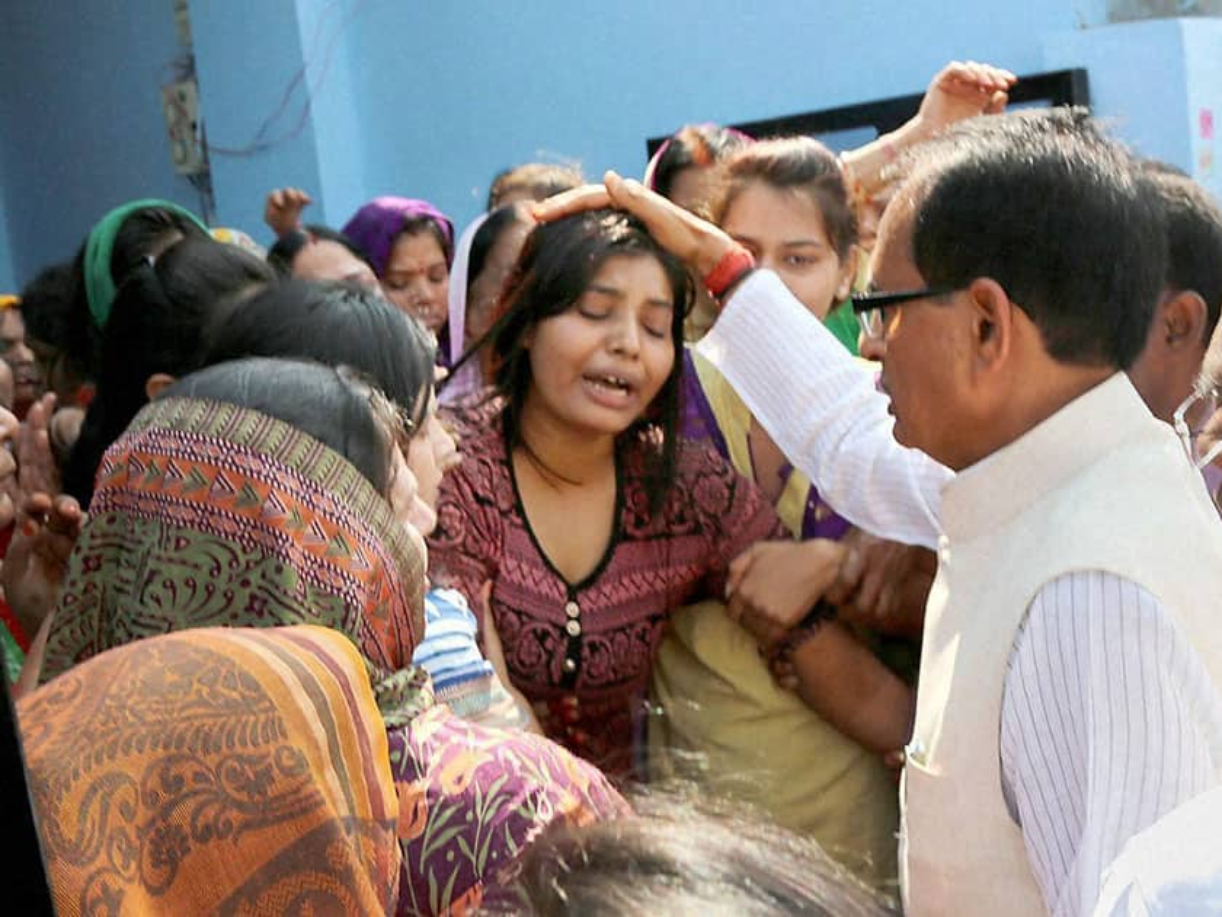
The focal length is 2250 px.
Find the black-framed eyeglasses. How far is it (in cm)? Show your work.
Position in the image: (888, 307)
Edges: (859, 319), (956, 287)
Size in the image = √((956 - 859)² + (319 - 287)²) = 102 px
Real size ≈ 7.3 cm
Distance from the camera = focal length · real size / size in the image = 2250 · 7.3 / 102 = 161.0 cm
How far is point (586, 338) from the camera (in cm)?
201.1
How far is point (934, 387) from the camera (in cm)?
157.2
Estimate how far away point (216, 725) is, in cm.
123.4
